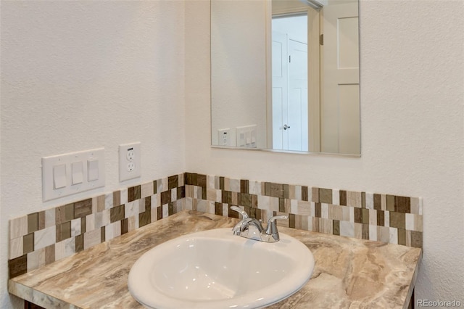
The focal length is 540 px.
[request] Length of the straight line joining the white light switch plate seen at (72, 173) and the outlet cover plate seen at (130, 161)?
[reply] ~0.21 meters
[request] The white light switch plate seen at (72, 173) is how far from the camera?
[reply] About 1.38 meters.
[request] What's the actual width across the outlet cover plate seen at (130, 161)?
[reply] 0.06 meters, roughly.
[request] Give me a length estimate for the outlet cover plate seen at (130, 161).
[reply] Looks like 0.10 meters.
